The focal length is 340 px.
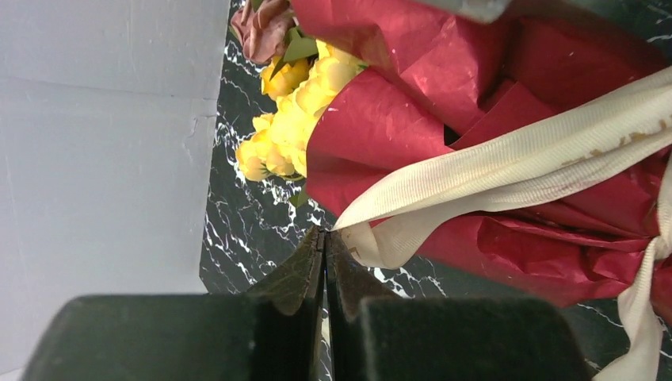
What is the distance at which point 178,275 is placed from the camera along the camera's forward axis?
58.0 cm

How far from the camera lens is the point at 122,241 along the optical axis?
0.49 meters

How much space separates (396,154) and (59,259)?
50.0cm

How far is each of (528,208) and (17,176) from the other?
49.4 centimetres

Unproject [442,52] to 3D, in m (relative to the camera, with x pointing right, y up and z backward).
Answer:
(0.037, 0.046, -0.110)

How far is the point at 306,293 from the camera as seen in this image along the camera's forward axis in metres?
0.08

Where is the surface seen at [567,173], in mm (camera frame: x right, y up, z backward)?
(76, 6, -108)

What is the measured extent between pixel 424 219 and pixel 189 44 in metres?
0.40

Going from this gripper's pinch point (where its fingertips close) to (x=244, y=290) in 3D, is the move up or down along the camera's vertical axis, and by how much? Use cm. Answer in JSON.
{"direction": "down", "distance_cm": 11.5}

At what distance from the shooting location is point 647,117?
95mm

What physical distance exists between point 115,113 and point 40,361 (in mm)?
460

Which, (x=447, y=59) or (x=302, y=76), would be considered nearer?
(x=447, y=59)

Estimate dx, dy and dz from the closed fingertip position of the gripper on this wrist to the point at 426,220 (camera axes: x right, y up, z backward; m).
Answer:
(0.045, 0.006, 0.000)

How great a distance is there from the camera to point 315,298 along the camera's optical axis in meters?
0.08

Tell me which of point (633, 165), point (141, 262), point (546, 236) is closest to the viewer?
point (633, 165)

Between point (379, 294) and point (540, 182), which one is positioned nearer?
point (379, 294)

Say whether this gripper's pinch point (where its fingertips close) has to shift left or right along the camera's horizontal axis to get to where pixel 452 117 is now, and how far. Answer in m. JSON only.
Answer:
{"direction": "right", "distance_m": 0.044}

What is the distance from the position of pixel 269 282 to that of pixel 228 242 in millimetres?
425

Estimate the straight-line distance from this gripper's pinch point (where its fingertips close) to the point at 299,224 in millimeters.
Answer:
208

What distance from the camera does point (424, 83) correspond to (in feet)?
0.38

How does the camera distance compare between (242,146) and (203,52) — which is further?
(203,52)

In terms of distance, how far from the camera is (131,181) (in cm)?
45.9

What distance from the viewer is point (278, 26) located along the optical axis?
25.0 cm

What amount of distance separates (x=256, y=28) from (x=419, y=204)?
0.19 m

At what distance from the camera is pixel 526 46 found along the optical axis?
0.11 metres

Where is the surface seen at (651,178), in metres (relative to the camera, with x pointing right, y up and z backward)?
(0.100, 0.005, -0.105)

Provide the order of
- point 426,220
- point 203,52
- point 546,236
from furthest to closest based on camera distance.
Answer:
point 203,52
point 426,220
point 546,236
